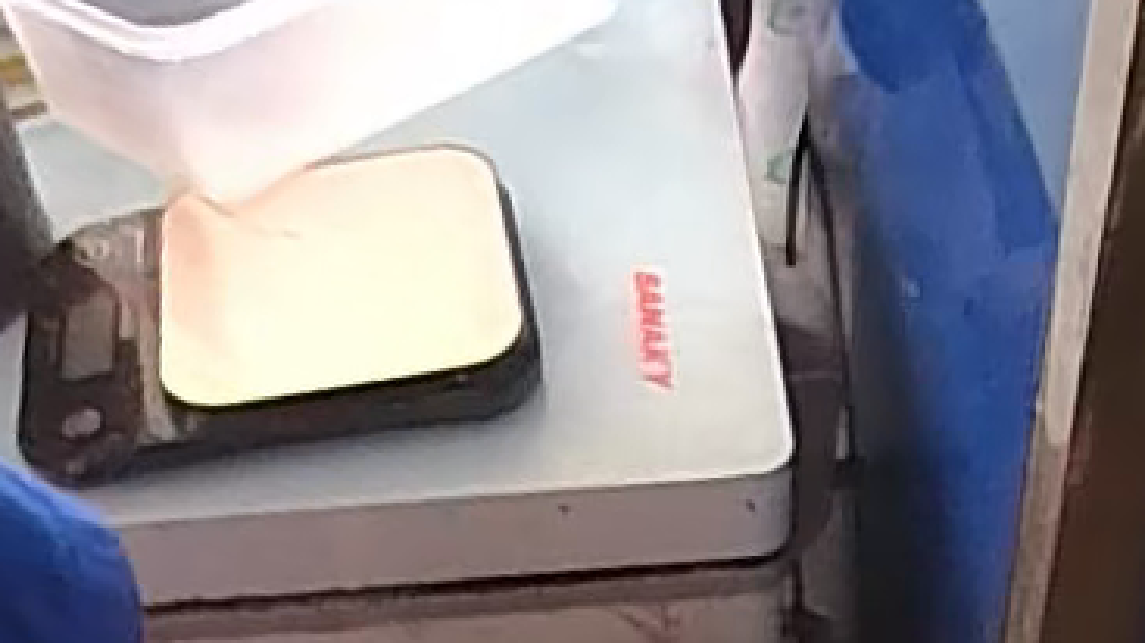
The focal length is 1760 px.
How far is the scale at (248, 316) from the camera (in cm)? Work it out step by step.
Endpoints: (21, 366), (528, 276)
Physical size ≈ 20.1 cm
Size in the image = √((528 - 21)² + (366 - 276)²) = 515 px
Distance from the camera = focal length · physical size / size in the image = 1760 · 20.1 / 515 = 68.7 cm
